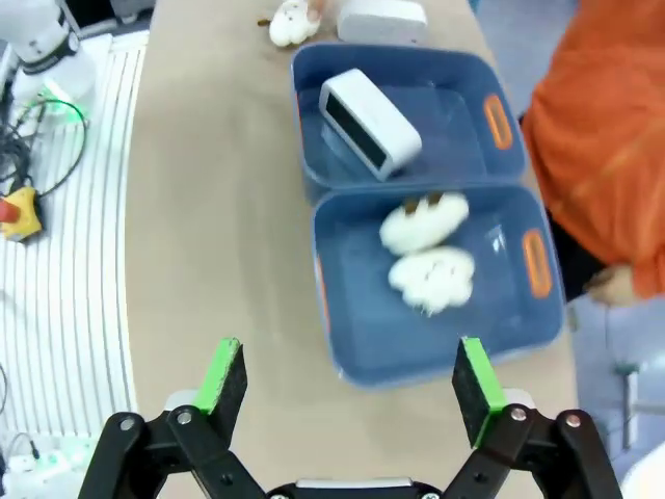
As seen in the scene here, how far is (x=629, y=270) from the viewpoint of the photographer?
47.1 cm

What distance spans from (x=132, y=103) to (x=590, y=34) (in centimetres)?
81.2

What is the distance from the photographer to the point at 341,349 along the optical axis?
41.9cm

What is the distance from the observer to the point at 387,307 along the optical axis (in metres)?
0.44

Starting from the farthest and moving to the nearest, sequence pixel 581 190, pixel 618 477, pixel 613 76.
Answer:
pixel 618 477, pixel 581 190, pixel 613 76

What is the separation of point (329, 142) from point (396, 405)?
34.1 centimetres

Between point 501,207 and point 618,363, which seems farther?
point 618,363

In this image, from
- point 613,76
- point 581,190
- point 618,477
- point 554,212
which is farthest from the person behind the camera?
point 618,477

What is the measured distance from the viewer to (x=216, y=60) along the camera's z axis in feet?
1.63

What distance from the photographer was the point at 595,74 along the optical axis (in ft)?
1.32

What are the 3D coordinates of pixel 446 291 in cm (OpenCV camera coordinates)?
(12.8, 4.0, 41.2)

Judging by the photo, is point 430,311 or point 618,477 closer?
point 430,311

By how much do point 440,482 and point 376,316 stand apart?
9.21 inches

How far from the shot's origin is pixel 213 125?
473 millimetres

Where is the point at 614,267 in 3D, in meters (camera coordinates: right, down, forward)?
(0.470, 0.019, 0.507)

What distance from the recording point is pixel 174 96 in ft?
1.56

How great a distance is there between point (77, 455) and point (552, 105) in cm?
96.8

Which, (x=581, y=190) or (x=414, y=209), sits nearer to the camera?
(x=414, y=209)

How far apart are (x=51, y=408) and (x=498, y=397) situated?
0.69 metres

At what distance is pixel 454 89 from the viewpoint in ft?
1.71

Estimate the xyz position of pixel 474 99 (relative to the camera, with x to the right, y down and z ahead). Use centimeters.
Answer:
(20.9, -23.2, 49.8)

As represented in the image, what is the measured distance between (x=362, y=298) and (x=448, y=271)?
104 millimetres

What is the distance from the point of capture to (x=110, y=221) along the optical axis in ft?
1.90
